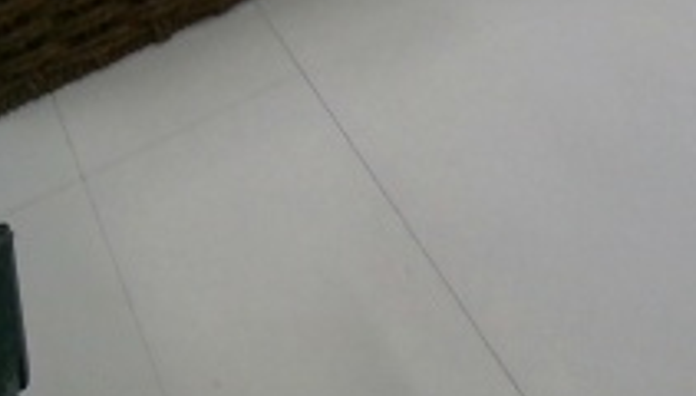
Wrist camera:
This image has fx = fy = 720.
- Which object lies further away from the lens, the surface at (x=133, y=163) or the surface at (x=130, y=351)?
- the surface at (x=133, y=163)
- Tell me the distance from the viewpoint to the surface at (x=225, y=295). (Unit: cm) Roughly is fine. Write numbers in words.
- twenty-three centimetres
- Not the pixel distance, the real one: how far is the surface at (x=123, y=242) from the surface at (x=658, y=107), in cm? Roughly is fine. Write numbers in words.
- nineteen centimetres
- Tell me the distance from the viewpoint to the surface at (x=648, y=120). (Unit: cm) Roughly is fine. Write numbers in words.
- twenty-five centimetres
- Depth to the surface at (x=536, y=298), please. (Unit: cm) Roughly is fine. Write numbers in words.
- twenty-two centimetres
